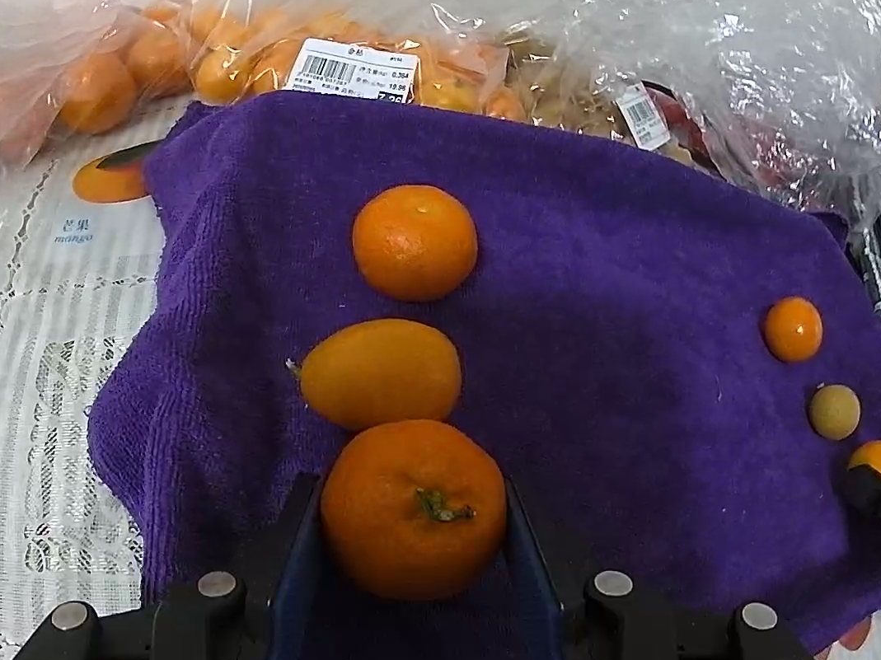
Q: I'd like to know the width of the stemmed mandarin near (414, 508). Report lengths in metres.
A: 0.04 m
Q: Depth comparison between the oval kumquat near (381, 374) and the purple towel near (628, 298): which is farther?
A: The purple towel
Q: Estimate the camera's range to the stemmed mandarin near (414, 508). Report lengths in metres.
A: 0.10 m
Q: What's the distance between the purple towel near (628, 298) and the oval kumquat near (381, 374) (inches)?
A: 5 in
